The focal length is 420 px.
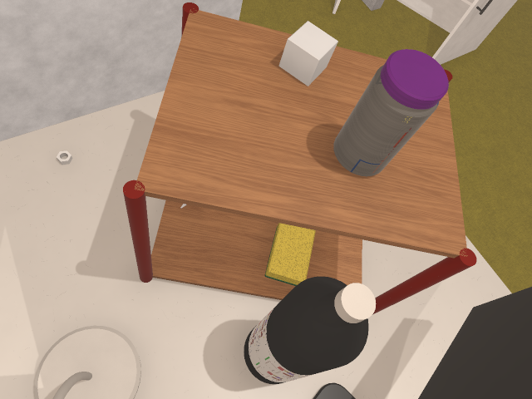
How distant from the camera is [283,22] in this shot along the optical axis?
6.337 ft

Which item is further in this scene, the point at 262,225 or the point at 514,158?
the point at 514,158

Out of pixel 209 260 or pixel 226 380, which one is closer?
pixel 226 380

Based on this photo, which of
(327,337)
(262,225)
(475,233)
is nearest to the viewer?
(327,337)

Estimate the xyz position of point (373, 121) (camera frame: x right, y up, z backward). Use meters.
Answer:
(0.096, 0.069, -0.371)

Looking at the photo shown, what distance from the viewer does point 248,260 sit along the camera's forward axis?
2.153 ft

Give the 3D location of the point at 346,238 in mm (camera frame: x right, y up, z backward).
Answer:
(137, -66, -711)

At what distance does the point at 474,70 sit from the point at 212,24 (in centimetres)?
196.0

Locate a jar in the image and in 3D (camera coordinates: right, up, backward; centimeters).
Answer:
(390, 111), at (10.5, 7.4, -35.2)

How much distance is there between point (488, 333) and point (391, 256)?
236mm

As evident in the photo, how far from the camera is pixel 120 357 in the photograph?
54.9cm

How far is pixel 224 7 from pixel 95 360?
0.918 meters

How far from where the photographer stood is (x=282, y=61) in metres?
0.482

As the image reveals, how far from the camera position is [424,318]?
2.245ft

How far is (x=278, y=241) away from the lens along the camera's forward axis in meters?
0.649

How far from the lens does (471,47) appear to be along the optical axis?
82.01 inches

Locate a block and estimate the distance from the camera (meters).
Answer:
[307,52], 0.451 meters

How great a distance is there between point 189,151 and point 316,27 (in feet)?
0.677

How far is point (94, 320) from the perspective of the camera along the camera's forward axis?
0.579 meters
